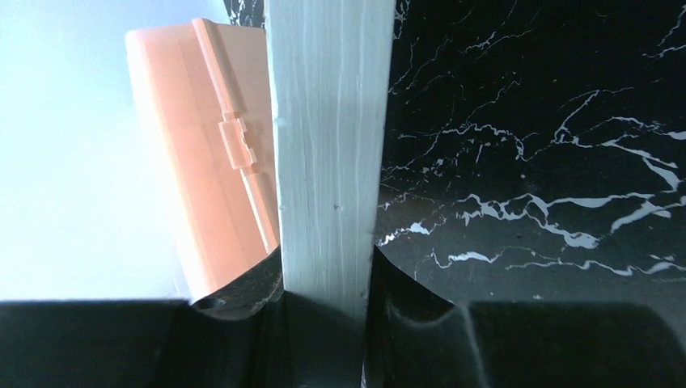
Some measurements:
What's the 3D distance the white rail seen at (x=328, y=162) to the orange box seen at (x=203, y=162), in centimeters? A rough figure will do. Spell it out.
forty-three centimetres
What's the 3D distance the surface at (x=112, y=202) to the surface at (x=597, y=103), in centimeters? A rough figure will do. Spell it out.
sixty-seven centimetres
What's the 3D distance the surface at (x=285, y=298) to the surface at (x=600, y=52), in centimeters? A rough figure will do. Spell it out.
twenty-three centimetres
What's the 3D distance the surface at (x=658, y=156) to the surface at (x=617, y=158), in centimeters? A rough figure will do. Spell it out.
two centimetres
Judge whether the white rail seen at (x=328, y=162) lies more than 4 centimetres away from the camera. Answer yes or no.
yes
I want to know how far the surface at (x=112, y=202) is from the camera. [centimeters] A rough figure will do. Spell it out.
sixty centimetres
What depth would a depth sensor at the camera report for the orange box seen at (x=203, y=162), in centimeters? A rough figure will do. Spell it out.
forty-six centimetres
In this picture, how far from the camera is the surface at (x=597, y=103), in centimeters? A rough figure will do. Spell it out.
twenty-one centimetres
